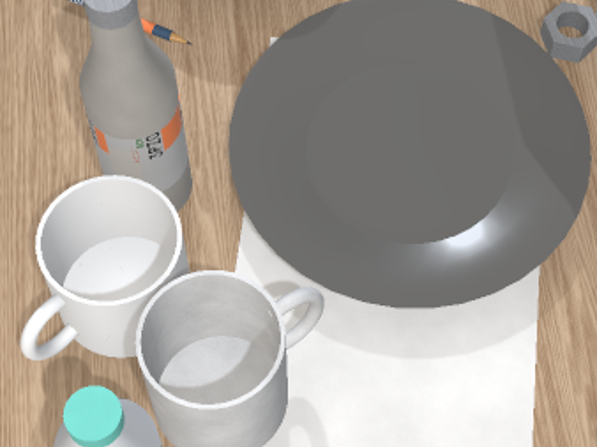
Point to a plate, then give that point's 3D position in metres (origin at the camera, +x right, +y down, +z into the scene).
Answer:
(410, 151), at (0.081, -0.053, 0.991)

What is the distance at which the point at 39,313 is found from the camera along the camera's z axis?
0.857 meters

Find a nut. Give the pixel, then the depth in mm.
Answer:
(574, 20), 1035 mm

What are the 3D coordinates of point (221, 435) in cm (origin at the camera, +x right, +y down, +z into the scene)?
(-4.7, 13.0, 84.4)

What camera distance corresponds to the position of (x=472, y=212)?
968mm

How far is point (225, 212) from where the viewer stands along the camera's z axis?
3.195 ft

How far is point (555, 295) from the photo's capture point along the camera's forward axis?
94.3 centimetres

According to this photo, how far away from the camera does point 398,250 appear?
953 millimetres

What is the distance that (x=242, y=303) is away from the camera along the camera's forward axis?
86.8 centimetres

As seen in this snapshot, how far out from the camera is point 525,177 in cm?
97.7

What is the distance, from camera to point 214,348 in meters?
0.923

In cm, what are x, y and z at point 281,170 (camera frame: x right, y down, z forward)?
(-1.2, -3.8, 97.7)
